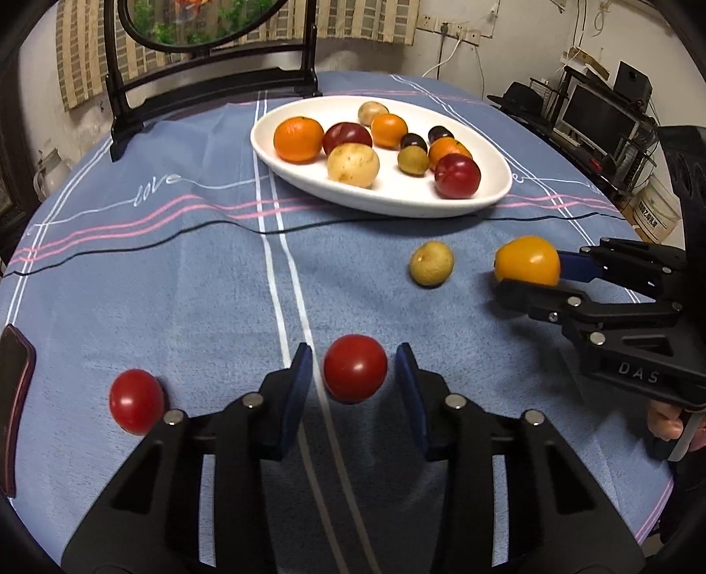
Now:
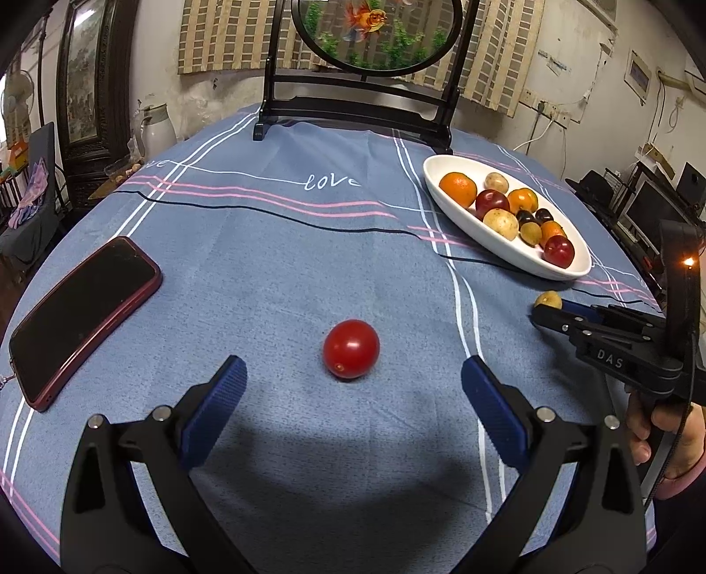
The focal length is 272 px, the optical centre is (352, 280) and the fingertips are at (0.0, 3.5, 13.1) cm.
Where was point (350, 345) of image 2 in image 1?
[124, 402]
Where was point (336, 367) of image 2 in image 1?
[123, 427]
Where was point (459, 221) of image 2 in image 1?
[289, 179]
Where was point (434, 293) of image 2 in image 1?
[245, 294]
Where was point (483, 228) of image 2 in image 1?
[309, 180]
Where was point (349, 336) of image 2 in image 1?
[123, 391]
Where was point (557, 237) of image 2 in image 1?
[449, 156]
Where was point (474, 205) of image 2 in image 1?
[323, 149]
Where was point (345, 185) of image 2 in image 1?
[163, 186]
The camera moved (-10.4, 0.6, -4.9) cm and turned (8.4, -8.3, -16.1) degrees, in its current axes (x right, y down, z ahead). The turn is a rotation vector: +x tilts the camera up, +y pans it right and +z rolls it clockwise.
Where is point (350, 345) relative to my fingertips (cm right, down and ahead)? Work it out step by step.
Same point in image 1: (124, 402)
Lens distortion: too large to triangulate
Depth by eye ≈ 13.3 cm
Right of the camera = (x − centre x) × depth / focal length = (350 − 352) × 13.3 / 272 = -0.1 cm
Down from the camera = (y − centre y) × depth / focal length = (345 − 280) × 13.3 / 272 = 3.2 cm
From the fingertips = (right, down, depth) − fingertips = (-0.1, 3.2, 13.3) − (0.0, 3.5, 13.1) = (-0.1, -0.3, 0.2) cm
Between the fingers? yes
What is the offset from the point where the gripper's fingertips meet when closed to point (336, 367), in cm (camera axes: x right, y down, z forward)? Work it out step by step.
Same point in image 1: (123, 427)
Lens distortion: too large to triangulate
Depth by eye ≈ 13.3 cm
Right of the camera ≈ -0.8 cm
Down from the camera ≈ 4.5 cm
From the fingertips = (right, down, depth) − fingertips = (-0.8, 4.5, 13.3) − (0.0, 3.5, 13.1) = (-0.8, 1.0, 0.2) cm
Between the fingers? maybe
